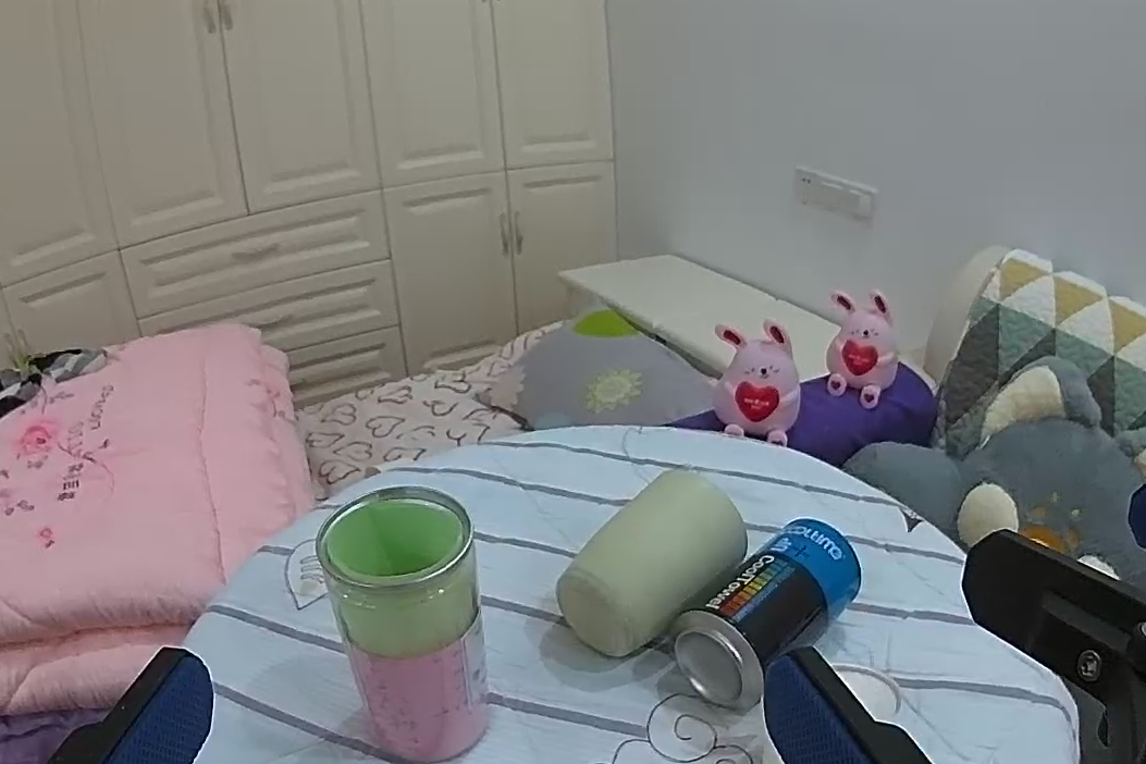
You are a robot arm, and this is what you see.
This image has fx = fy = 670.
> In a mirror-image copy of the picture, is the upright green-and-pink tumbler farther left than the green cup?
no
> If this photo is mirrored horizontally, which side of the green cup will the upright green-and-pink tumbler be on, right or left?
right
